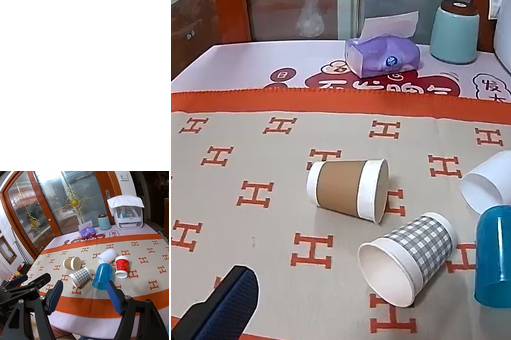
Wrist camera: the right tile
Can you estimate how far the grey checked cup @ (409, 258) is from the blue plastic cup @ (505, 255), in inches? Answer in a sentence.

The blue plastic cup @ (505, 255) and the grey checked cup @ (409, 258) are 4.0 in apart.

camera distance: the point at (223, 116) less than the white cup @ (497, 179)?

No

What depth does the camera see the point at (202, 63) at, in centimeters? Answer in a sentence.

The point at (202, 63) appears at a camera distance of 75.4 cm.

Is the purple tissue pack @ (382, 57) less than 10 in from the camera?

No

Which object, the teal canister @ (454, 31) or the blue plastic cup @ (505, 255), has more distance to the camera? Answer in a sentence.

For the teal canister @ (454, 31) versus the blue plastic cup @ (505, 255), the deeper object is the teal canister.

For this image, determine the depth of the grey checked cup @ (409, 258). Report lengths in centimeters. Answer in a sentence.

The grey checked cup @ (409, 258) lies at roughly 27.2 cm from the camera.

